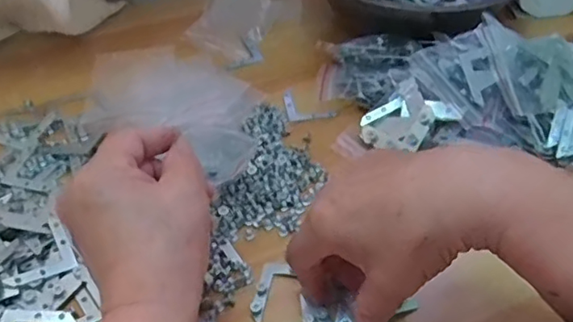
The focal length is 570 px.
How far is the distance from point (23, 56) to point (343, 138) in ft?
1.069

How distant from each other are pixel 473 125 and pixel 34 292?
0.320m

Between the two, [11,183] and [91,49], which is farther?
[91,49]

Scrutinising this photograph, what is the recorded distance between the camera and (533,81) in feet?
1.395

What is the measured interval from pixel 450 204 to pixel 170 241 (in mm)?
128

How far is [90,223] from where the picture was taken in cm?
26.8

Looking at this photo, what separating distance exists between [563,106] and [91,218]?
0.351m

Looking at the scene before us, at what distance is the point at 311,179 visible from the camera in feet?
1.371

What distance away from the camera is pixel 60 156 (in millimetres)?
440

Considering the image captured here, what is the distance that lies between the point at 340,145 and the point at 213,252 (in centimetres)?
13.6

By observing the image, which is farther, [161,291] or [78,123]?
[78,123]

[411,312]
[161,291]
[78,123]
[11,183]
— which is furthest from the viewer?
[78,123]

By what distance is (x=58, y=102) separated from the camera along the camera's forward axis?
0.490 m

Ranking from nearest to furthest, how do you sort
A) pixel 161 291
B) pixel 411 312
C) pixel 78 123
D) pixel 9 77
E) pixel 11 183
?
pixel 161 291
pixel 411 312
pixel 11 183
pixel 78 123
pixel 9 77

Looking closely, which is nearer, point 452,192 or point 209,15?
point 452,192

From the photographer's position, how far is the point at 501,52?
1.375 feet

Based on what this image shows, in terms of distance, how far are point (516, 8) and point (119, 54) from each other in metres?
0.396

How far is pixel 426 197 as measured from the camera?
0.842ft

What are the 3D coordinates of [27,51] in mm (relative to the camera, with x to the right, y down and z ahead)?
(-251, -107, 560)

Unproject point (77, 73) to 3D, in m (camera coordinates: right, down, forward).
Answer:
(-0.189, -0.079, 0.519)

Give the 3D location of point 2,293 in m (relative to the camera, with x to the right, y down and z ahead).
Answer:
(-0.170, 0.079, 0.343)

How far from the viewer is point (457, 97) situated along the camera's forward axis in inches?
17.09

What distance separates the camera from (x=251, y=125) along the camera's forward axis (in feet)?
1.502
